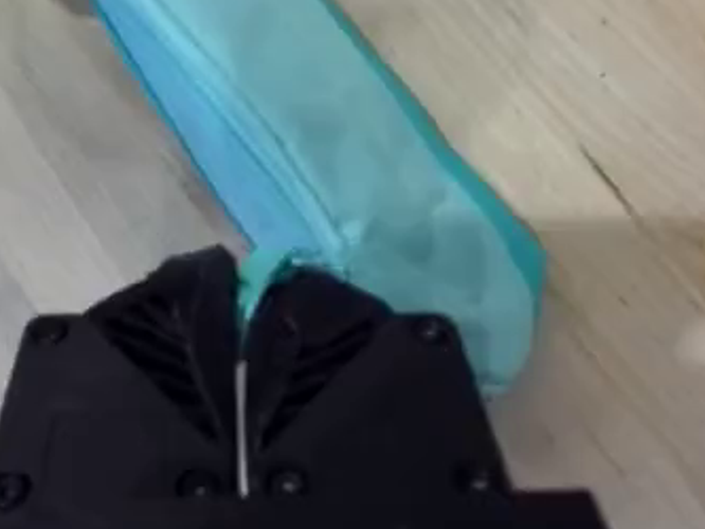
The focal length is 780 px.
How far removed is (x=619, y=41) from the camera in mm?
296

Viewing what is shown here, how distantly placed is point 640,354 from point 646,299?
0.02 meters

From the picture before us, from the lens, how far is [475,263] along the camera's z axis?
0.27m

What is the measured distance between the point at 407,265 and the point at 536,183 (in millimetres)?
83

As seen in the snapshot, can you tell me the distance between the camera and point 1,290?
34.4 cm

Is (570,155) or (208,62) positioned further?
(570,155)

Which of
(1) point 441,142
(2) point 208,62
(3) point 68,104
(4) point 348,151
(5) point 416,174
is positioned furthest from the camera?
(3) point 68,104

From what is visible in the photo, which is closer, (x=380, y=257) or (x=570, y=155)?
(x=380, y=257)

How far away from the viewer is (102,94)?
0.33 m

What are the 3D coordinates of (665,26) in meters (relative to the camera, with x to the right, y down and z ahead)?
(0.111, -0.086, 0.293)

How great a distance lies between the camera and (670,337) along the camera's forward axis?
29.8 centimetres

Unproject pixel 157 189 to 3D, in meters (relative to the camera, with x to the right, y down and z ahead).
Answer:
(-0.085, -0.033, 0.329)

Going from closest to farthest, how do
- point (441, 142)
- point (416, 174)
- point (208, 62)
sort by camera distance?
point (208, 62), point (416, 174), point (441, 142)

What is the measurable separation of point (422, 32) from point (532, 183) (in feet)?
0.24

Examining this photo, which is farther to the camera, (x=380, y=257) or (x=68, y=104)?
(x=68, y=104)

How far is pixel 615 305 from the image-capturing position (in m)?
0.30

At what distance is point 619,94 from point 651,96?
10 mm

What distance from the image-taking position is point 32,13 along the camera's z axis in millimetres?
336

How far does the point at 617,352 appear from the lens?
30.1cm

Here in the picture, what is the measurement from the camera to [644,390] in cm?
30.0

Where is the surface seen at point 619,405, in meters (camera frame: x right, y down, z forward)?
(0.094, 0.050, 0.302)

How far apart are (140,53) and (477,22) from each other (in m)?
0.13

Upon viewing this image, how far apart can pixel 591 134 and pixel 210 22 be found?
0.15 meters
